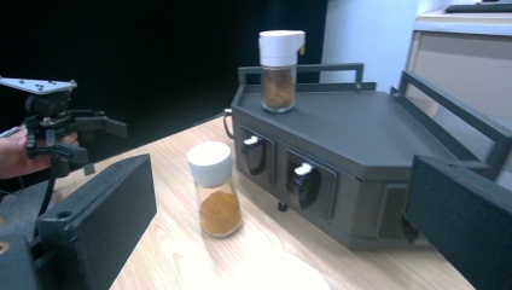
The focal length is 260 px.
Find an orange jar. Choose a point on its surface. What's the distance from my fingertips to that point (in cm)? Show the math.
Where the fingertips would meet: at (276, 161), depth ≈ 11.2 cm
Orange jar: at (216, 191), depth ≈ 36.2 cm
Forward = object depth − fingertip depth = 36.2 − 11.2 = 25.0 cm
Right of the fingertips ≈ -6.2 cm
Down from the fingertips ≈ 5.7 cm
Total distance = √(forward² + right² + down²) = √(25.0² + (-6.2)² + 5.7²) = 26.4 cm
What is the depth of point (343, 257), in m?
0.36
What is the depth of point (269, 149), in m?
0.42
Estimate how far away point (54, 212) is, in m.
0.06
